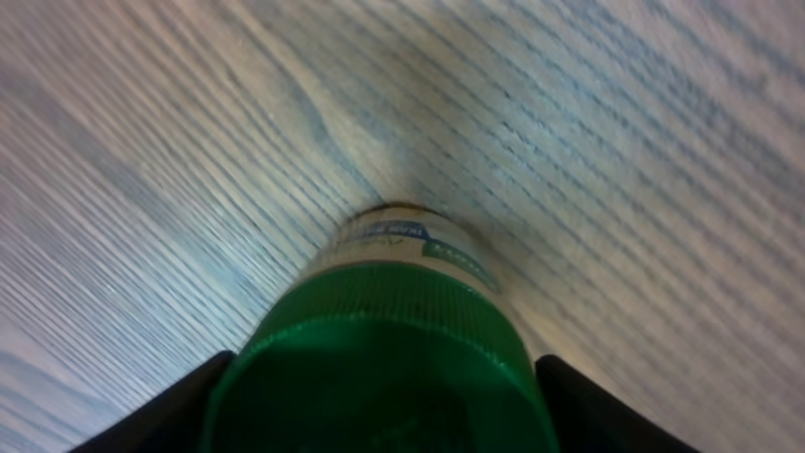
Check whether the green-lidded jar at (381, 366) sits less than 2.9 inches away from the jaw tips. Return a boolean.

True

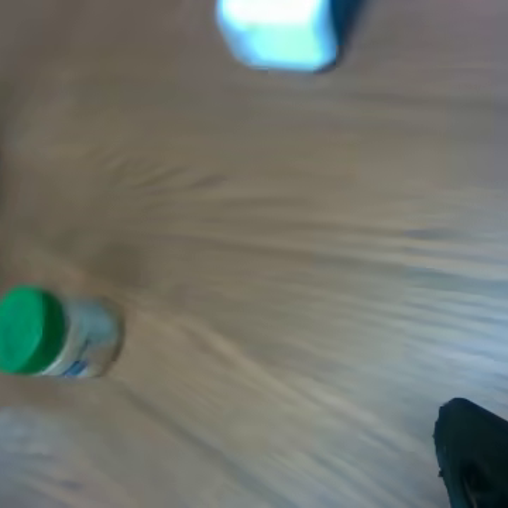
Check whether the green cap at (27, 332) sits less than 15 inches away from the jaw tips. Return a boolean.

True

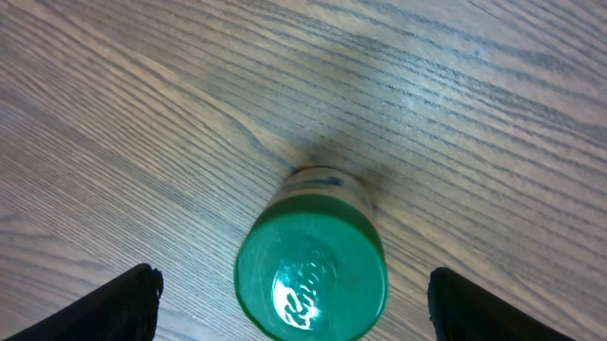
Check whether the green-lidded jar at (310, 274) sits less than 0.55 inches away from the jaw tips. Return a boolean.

False

